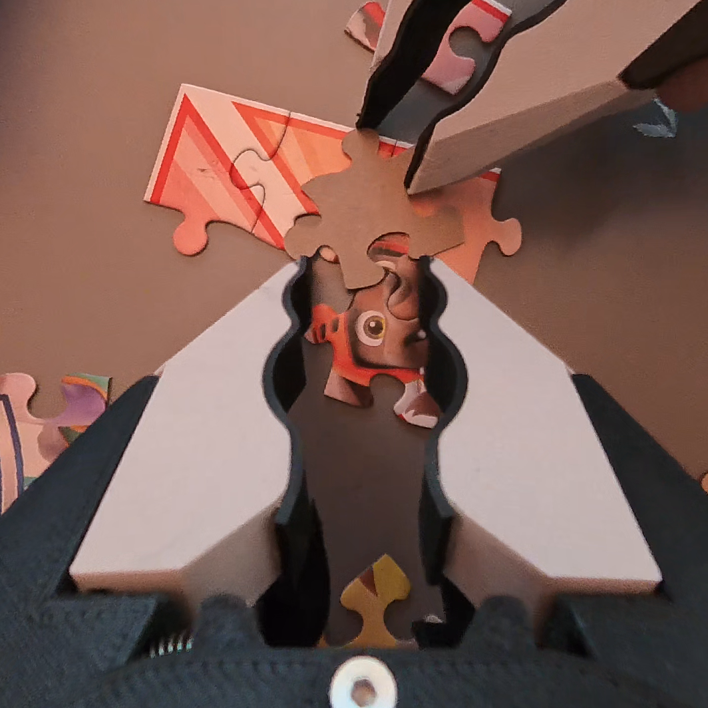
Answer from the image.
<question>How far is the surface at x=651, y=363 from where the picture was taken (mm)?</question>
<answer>about 152 mm</answer>
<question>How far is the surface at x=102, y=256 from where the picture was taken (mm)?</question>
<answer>about 155 mm</answer>
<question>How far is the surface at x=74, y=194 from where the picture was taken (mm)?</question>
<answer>about 156 mm</answer>
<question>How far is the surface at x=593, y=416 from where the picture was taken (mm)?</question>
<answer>about 85 mm</answer>
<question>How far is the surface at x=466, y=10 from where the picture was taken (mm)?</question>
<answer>about 156 mm</answer>
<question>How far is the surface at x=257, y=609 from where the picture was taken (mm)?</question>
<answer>about 149 mm</answer>
